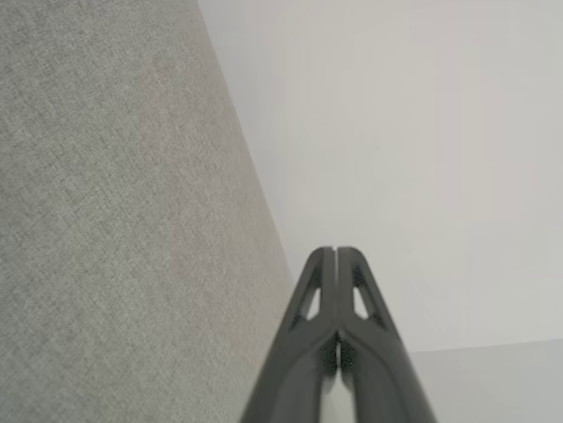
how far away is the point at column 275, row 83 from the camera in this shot 56.7 cm
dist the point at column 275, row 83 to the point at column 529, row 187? 35.6 cm
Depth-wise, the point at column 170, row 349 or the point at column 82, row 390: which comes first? the point at column 82, row 390
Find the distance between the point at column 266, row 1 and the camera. 50.8 cm
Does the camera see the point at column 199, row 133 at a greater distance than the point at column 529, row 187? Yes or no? no
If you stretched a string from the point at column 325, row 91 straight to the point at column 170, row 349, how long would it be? 39.8 cm
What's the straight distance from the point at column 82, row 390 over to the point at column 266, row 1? 45.0 cm
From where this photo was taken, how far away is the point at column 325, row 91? 55.5 cm
